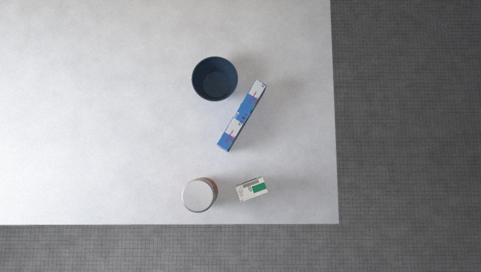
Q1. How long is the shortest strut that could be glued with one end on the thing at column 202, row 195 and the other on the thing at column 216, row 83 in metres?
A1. about 0.19 metres

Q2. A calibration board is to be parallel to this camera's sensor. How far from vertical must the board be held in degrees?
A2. about 83 deg

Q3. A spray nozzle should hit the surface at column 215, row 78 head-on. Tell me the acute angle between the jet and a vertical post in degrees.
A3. about 0 deg

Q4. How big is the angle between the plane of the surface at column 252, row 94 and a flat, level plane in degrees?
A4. about 0 deg

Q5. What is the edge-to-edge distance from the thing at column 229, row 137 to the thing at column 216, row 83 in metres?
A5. about 0.03 metres

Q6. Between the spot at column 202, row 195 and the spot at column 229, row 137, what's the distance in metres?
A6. about 0.15 metres

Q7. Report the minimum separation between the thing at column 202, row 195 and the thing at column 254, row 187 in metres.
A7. about 0.05 metres

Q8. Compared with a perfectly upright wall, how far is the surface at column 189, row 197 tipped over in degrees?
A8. about 90 deg

